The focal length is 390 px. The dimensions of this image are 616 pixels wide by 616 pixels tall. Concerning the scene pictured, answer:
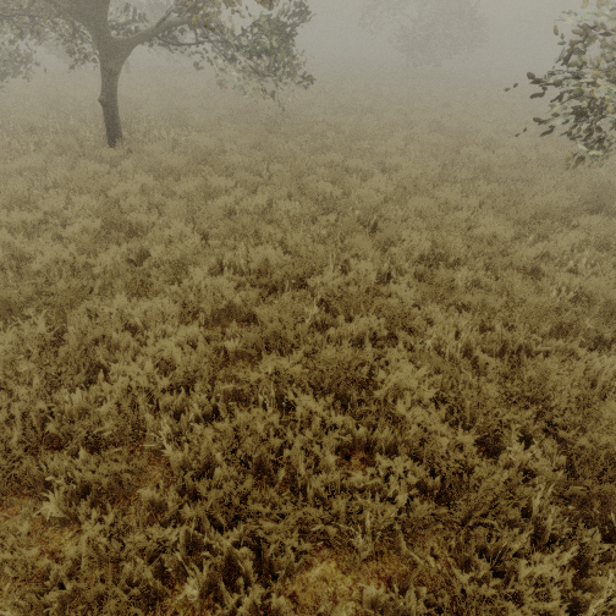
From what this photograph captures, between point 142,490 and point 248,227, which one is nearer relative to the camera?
point 142,490

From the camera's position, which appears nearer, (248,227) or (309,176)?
(248,227)

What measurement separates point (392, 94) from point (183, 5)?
13903mm

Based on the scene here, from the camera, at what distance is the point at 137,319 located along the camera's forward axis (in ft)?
14.6

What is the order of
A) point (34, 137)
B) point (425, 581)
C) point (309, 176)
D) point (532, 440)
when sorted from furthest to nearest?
1. point (34, 137)
2. point (309, 176)
3. point (532, 440)
4. point (425, 581)

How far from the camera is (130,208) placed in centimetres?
700

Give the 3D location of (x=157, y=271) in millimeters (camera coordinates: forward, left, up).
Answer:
(5580, 2212, 538)

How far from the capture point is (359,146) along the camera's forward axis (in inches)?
458

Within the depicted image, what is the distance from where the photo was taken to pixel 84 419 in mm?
3541

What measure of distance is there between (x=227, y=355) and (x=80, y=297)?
2002 millimetres

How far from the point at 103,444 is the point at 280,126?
465 inches

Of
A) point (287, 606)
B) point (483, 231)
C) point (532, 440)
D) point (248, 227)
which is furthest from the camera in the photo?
point (483, 231)

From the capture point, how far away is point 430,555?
309 centimetres

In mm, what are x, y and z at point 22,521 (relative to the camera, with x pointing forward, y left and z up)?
(2900, 2173, -1614)

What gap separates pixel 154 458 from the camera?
11.5 feet

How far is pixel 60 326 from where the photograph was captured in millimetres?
4394

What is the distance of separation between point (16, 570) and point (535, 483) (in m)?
3.89

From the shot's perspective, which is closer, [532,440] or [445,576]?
[445,576]

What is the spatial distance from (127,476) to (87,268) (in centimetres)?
400

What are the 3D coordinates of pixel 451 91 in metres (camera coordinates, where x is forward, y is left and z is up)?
(23.87, -8.64, 13.21)

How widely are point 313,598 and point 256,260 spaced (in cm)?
386

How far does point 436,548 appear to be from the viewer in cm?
306

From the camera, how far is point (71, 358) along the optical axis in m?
3.80
